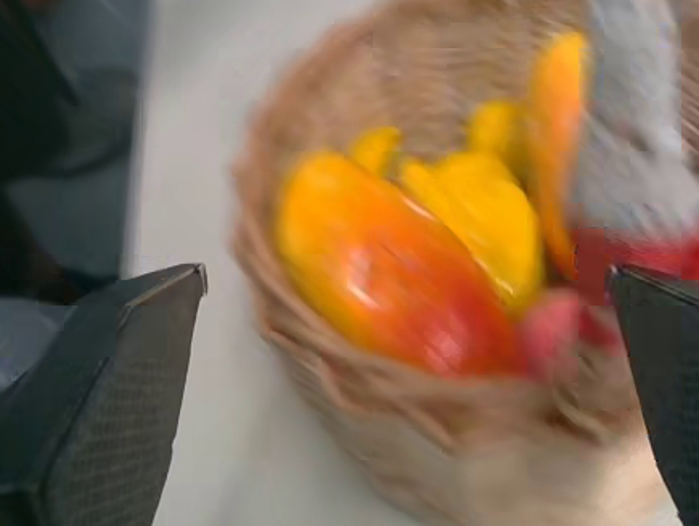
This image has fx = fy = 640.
What depth does the camera see pixel <661, 345> at? A rough figure will do.
Answer: Along the camera's viewing axis, pixel <661, 345> is 9 centimetres out.
What depth does the camera see pixel <458, 73> at? A rough figure will do.
Answer: Along the camera's viewing axis, pixel <458, 73> is 28 centimetres out.
What depth does the camera see pixel <302, 209> at? A rough figure will do.
Answer: Along the camera's viewing axis, pixel <302, 209> is 21 centimetres out.
What depth does the camera see pixel <458, 150> at? A rough figure will do.
Answer: Along the camera's viewing axis, pixel <458, 150> is 29 centimetres out.
What depth does the camera see pixel <267, 285> at? A rough figure will do.
Answer: Along the camera's viewing axis, pixel <267, 285> is 19 centimetres out.
What depth does the camera see pixel <503, 327> at? A rough figure will do.
Answer: Along the camera's viewing axis, pixel <503, 327> is 21 centimetres out.
How far away does pixel <159, 69> sit from the point where this was shot? A rough figure will do.
Answer: The picture puts pixel <159, 69> at a depth of 42 centimetres.
